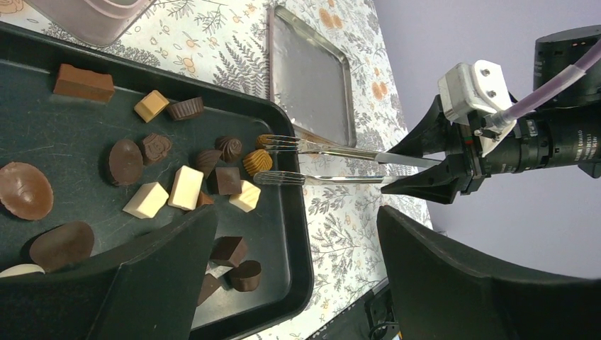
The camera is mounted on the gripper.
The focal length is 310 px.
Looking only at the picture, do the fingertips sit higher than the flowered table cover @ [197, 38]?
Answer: No.
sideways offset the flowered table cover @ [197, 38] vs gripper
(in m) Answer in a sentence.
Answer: To line the gripper up with the flowered table cover @ [197, 38], it needs to move 0.113 m to the left.
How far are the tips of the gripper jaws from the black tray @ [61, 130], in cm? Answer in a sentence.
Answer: The distance separating the black tray @ [61, 130] from the fingertips is 19.6 cm.
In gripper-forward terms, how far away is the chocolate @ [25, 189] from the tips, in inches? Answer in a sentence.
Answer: The fingertips would draw even with the chocolate @ [25, 189] after a forward move of 1.2 in.
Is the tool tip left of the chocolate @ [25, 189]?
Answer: No
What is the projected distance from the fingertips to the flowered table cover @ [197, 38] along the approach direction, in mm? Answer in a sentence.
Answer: Counting only the direction the gripper points, the flowered table cover @ [197, 38] is ahead of the jaw tips by 244 mm.
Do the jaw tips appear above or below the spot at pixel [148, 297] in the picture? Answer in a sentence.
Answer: In the picture, the jaw tips are above the spot at pixel [148, 297].
